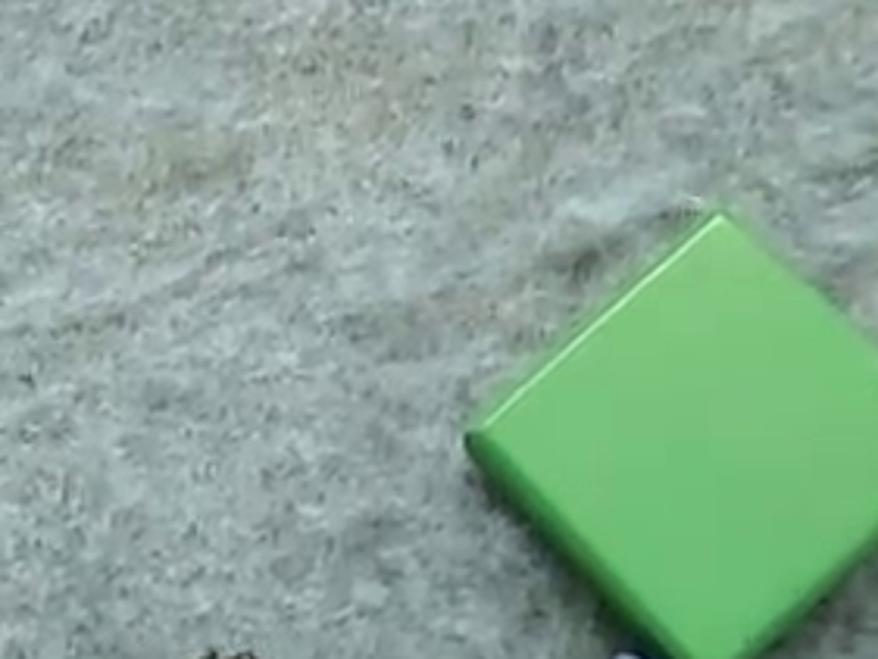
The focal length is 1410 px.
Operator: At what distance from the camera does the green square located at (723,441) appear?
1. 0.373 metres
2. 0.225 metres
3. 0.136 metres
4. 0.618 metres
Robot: 3.
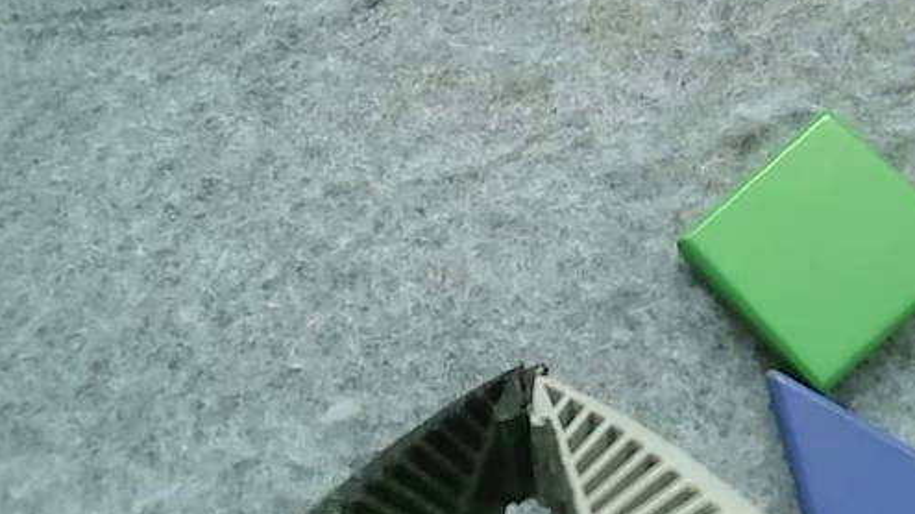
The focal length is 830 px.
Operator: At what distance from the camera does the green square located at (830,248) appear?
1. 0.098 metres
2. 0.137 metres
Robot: 2.
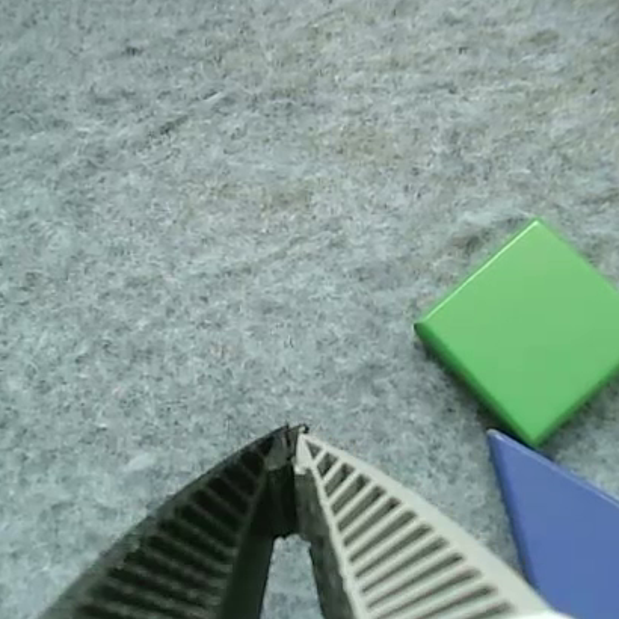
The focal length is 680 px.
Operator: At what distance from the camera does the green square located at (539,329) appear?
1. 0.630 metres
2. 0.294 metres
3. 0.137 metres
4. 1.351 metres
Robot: 3.
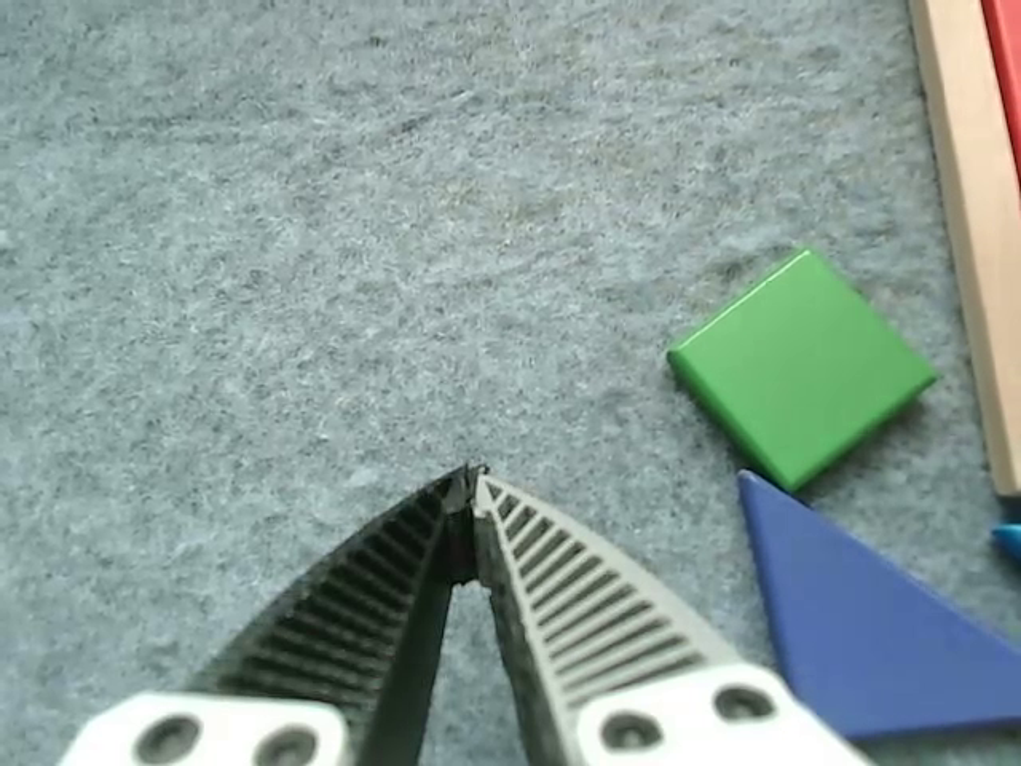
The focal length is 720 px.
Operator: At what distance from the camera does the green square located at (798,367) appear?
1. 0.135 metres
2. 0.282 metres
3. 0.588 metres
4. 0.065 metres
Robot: 1.
